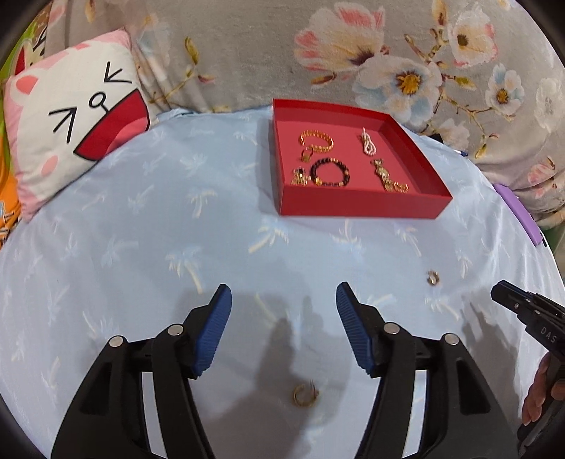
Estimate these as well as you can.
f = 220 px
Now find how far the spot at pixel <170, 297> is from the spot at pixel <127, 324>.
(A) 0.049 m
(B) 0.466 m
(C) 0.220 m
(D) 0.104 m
A
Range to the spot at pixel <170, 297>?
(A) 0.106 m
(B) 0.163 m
B
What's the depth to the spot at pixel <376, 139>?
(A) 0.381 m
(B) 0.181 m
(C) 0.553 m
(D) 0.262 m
A
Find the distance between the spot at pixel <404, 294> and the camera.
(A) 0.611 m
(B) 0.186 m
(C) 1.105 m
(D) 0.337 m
B
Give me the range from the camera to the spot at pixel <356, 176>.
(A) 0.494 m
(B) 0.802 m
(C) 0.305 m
C
